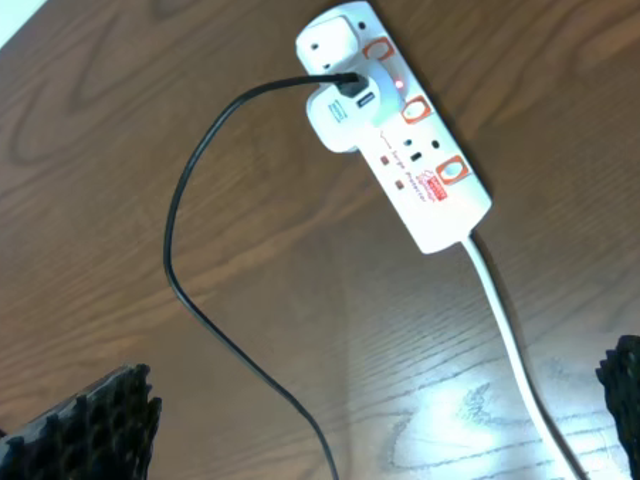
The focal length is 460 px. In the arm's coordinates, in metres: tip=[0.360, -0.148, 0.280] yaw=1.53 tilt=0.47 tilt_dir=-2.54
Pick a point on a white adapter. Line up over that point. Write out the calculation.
White adapter: at (375, 118)
Spot straight below the gripper: (464, 246)
Offset right in the image ≈ -0.062 m
Offset up in the image ≈ 0.095 m
Image right, in the arm's axes = (cos(yaw), sin(yaw)) = (cos(1.53), sin(1.53)) = (0.041, 0.999)
Image up, in the arm's axes = (-sin(yaw), cos(yaw)) = (-0.999, 0.041)
Move = offset right · image right + offset up · image up = -0.062 · (0.041, 0.999) + 0.095 · (-0.999, 0.041) = (-0.097, -0.058) m
Target = tip + move = (0.360, -0.148) + (-0.097, -0.058) = (0.263, -0.206) m
Length of the move = √((-0.097)² + (-0.058)²) = 0.113 m
Lined up before moving (within 0.02 m)? 0.113 ≥ 0.02, so no
